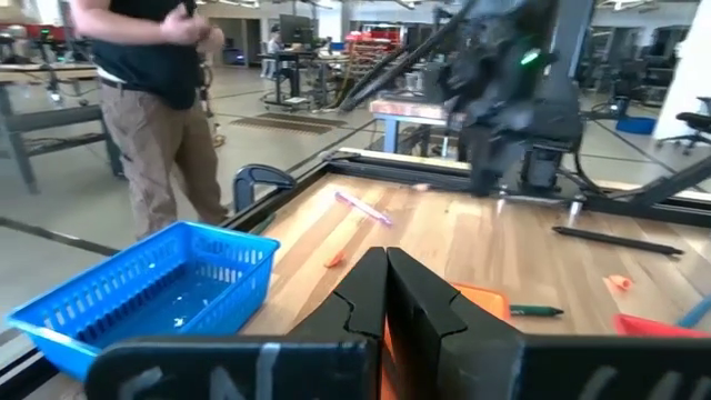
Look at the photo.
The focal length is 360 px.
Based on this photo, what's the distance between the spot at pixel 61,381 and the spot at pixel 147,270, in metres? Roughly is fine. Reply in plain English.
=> Between the spot at pixel 61,381 and the spot at pixel 147,270, the distance is 0.10 metres.
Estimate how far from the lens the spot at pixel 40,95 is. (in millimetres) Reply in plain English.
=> The distance from the camera to the spot at pixel 40,95 is 3089 millimetres.
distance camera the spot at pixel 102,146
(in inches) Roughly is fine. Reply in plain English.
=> In this image, the depth of the spot at pixel 102,146 is roughly 135 inches.
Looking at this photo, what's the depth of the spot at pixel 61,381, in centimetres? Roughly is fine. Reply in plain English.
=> The distance from the camera to the spot at pixel 61,381 is 24 centimetres.
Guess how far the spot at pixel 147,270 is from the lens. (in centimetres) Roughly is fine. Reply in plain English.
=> The spot at pixel 147,270 appears at a camera distance of 31 centimetres.
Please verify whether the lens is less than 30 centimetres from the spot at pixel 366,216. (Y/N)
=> N
